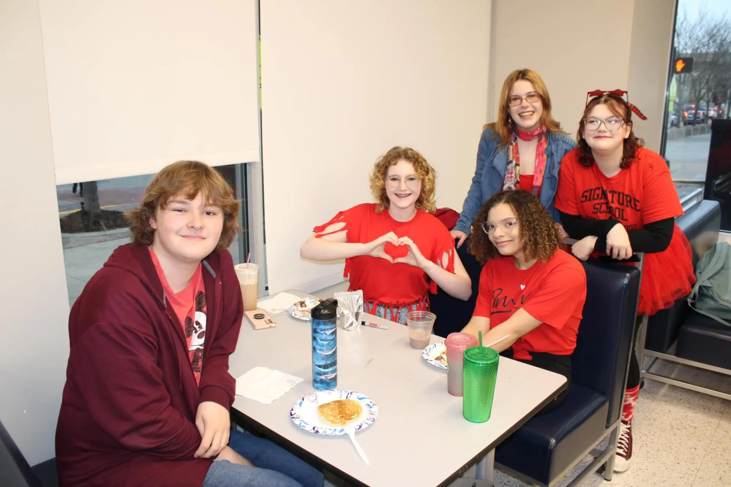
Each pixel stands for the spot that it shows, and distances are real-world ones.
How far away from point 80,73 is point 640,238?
2.11 metres

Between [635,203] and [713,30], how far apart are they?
2460mm

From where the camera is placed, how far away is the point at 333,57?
287 centimetres

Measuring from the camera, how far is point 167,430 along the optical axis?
134 centimetres

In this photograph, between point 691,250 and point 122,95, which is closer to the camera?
point 122,95

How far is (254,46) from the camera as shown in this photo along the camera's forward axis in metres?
2.49

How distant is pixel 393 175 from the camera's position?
2.28m

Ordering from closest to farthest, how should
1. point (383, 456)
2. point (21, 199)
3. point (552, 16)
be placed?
point (383, 456), point (21, 199), point (552, 16)

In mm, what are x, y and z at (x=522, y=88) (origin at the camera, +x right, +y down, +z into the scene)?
(665, -659, 2402)

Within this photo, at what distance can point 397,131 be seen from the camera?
3332 millimetres

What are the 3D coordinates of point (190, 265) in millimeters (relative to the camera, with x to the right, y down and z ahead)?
(-483, 61, 1570)

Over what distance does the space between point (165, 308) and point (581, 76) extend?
3.35 metres

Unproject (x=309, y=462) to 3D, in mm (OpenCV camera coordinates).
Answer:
(-130, 509, 1318)

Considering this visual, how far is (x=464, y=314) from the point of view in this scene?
249 centimetres

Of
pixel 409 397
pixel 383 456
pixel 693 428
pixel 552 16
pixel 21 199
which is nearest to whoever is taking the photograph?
pixel 383 456

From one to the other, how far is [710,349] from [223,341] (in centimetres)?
243

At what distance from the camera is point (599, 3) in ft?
12.0

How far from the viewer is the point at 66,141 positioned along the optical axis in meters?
1.96

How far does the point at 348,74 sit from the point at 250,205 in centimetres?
89

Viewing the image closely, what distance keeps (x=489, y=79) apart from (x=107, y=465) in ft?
11.8

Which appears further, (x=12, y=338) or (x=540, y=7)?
(x=540, y=7)

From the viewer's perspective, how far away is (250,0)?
2.43m

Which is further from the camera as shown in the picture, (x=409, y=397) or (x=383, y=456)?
(x=409, y=397)
